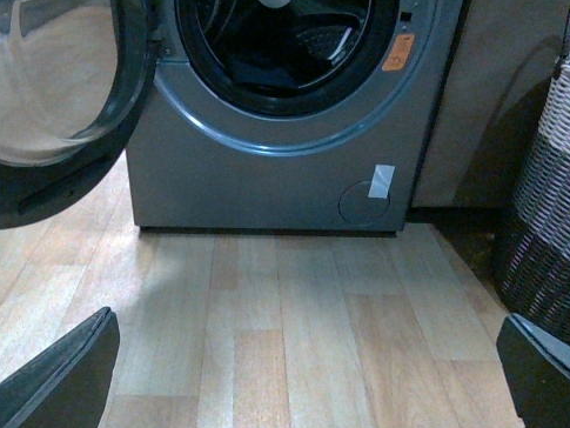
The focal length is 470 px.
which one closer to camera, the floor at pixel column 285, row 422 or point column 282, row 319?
the floor at pixel column 285, row 422
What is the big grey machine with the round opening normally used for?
Doing laundry
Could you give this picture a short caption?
Open front-loader above a wooden floor
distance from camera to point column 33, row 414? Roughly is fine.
3in
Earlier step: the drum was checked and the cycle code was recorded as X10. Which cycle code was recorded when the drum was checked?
The recorded cycle code was X10.
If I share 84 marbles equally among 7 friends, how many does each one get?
Each friend gets 12 marbles.
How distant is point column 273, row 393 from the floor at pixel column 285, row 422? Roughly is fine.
2in
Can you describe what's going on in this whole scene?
A dark grey front-loading machine stands on a light wood-plank floor with its round door swung open to the left. A woven basket-like object is at the right edge, and dark gripper fingers show at the lower left and right corners.
